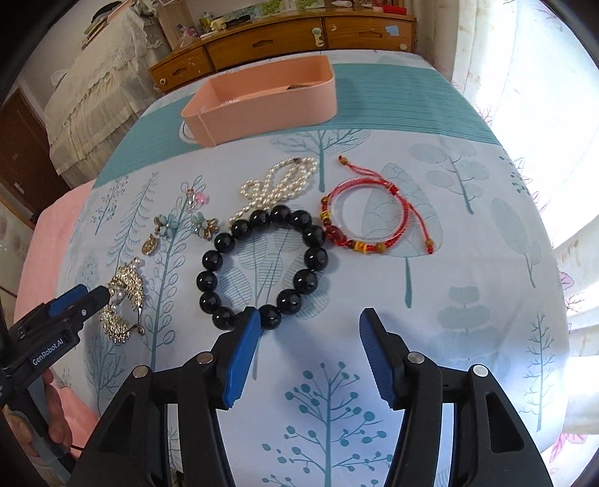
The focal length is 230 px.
Operator: distance from camera to the pink plastic box at pixel (262, 101) (inches)? Answer in JSON.
Robot: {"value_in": 7.1}
Operator: Please tell me the depth of pixel (179, 352) as seen from the camera. In inches, please. Answer in JSON.
Robot: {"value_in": 5.4}
Operator: Estimate how far from the lens pixel (304, 179) is. In inches, please. Answer in JSON.
Robot: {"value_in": 7.0}
Operator: What's the depth to pixel (224, 153) (inches)? Answer in JSON.
Robot: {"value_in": 8.5}
Operator: What's nearer the camera in this picture, pixel (163, 376) or pixel (309, 62)? Answer in JSON.
Robot: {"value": "pixel (163, 376)"}
